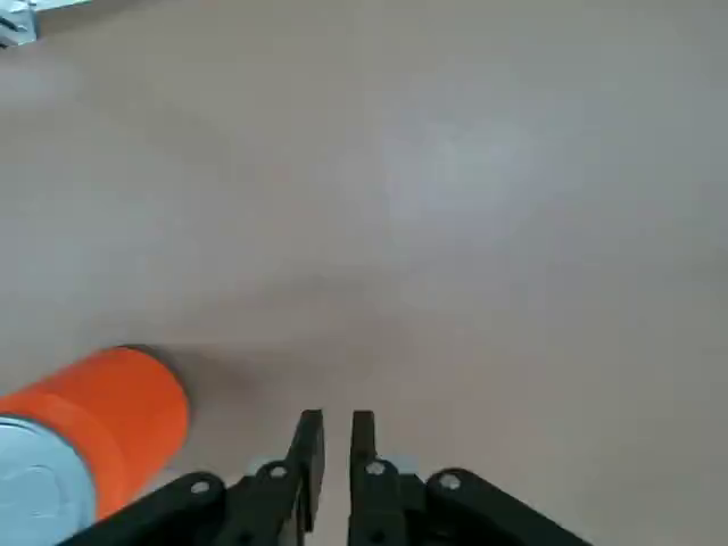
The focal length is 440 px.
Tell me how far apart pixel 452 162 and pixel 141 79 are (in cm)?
41.2

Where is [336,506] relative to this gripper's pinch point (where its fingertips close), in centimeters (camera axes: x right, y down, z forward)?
(-3.4, 27.9, 47.4)

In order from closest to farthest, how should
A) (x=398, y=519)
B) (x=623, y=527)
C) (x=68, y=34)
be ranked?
(x=398, y=519) → (x=68, y=34) → (x=623, y=527)

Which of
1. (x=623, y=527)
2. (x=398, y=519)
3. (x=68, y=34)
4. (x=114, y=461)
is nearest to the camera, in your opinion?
(x=398, y=519)

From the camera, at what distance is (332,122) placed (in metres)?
0.560

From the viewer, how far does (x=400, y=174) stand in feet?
1.858

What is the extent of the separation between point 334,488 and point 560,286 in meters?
0.420

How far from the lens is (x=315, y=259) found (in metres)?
0.584

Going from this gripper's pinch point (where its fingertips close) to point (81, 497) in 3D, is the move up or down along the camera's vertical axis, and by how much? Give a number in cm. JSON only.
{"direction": "down", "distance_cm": 15.5}

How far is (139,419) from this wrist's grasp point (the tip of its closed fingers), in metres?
0.428

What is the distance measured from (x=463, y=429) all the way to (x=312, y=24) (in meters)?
0.567

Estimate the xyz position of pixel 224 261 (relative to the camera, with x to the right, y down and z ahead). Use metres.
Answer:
(-0.188, -0.019, 0.588)

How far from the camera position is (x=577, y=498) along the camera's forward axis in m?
0.615

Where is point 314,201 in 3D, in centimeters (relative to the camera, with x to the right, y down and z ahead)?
(-6.6, -9.5, 57.4)

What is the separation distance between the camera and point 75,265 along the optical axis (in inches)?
23.41

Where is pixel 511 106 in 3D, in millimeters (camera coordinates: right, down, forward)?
(183, -212, 551)

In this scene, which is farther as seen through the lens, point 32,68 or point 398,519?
point 32,68

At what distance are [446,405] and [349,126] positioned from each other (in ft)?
1.291

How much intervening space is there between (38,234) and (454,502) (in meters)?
0.686

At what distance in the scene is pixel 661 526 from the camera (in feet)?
2.020

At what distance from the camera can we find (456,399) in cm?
60.3

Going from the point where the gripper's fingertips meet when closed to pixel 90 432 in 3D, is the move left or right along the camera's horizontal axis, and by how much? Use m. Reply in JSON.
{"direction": "left", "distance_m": 0.260}

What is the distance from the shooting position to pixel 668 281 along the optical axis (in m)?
0.573

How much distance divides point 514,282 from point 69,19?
2.165 ft

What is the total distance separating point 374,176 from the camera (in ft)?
1.862
